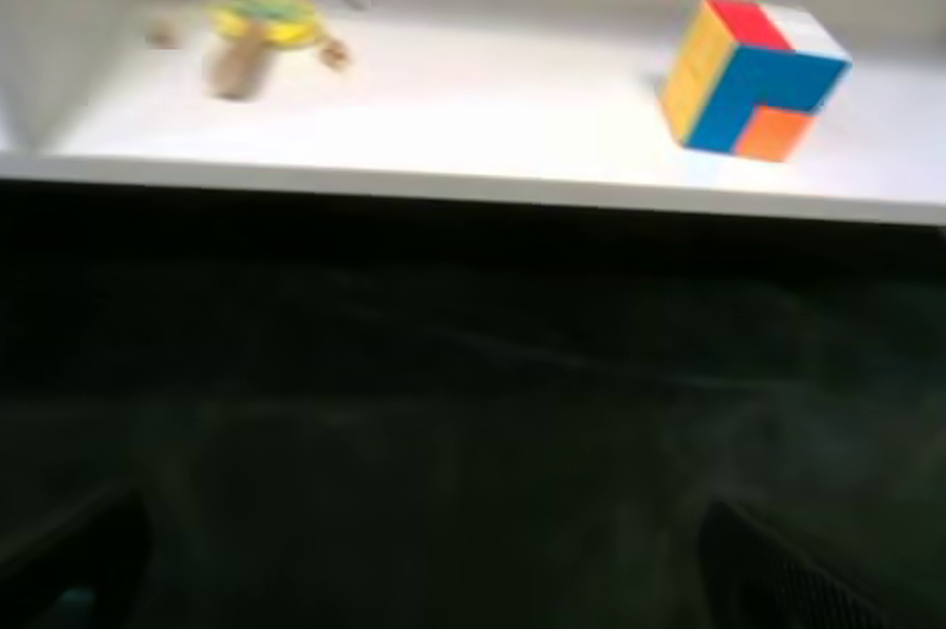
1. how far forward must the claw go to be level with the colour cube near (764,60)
6.8 inches
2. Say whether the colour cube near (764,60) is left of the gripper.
no
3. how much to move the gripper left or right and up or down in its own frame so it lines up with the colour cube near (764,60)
right: 5.1 inches, up: 2.2 inches
